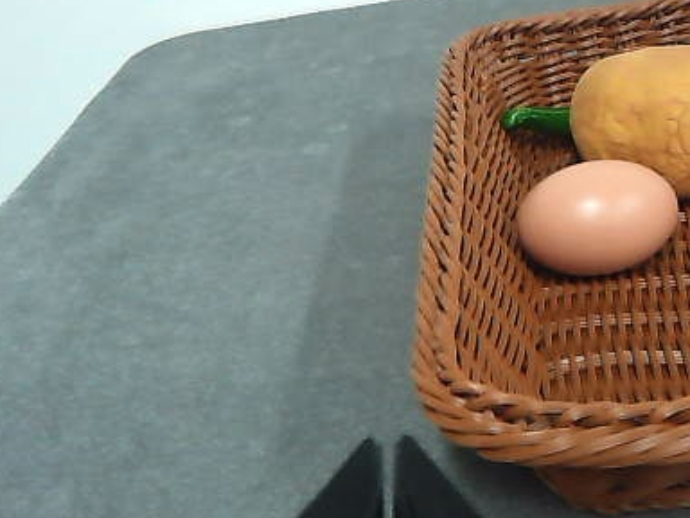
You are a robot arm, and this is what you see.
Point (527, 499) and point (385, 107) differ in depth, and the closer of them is point (527, 499).
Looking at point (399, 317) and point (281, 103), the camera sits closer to point (399, 317).
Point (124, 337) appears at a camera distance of 37 centimetres.
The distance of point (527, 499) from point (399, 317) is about 11 centimetres.
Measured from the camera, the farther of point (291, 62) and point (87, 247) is point (291, 62).
